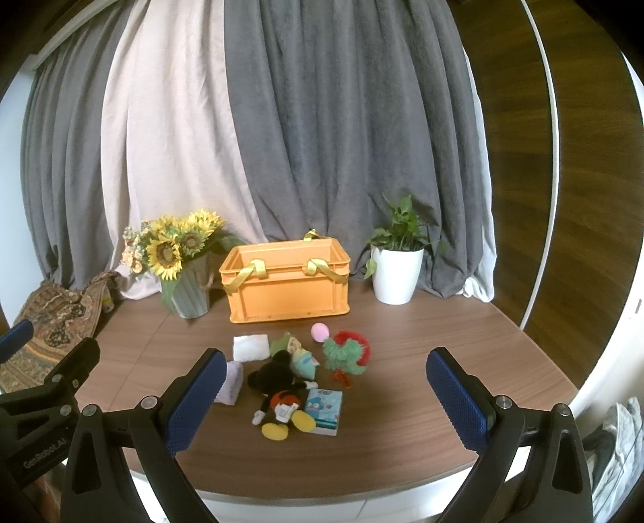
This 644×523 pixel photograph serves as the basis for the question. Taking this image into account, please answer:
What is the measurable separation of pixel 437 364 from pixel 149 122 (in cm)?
81.0

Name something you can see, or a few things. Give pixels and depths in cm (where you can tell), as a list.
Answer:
- small blue packet (326,410): 32.3 cm
- pink ball (321,332)
- white cloth (250,347): 48.9 cm
- Mickey Mouse plush (278,386): 35.5 cm
- white potted plant (397,266): 58.1 cm
- round wooden table (420,361): 44.4 cm

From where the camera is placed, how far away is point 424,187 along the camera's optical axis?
596 mm

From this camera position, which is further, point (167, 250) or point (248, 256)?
point (248, 256)

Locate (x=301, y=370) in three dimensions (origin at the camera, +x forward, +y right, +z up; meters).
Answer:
(0.403, -0.042, -0.162)

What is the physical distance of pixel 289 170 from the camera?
60.2cm

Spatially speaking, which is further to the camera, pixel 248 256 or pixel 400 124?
pixel 248 256

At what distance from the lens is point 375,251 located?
599 millimetres

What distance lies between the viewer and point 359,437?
30.3 cm

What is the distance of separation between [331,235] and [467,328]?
454 mm

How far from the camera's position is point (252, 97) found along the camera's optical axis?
0.511 meters

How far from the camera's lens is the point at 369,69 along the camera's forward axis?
0.525 m

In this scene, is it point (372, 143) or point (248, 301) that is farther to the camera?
point (372, 143)

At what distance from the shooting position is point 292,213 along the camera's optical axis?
0.666 m

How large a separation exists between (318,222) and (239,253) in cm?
24.3

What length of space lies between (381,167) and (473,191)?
0.266m

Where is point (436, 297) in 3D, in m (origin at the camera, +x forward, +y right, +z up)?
(0.669, 0.322, -0.060)

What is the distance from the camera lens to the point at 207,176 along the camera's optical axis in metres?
0.582
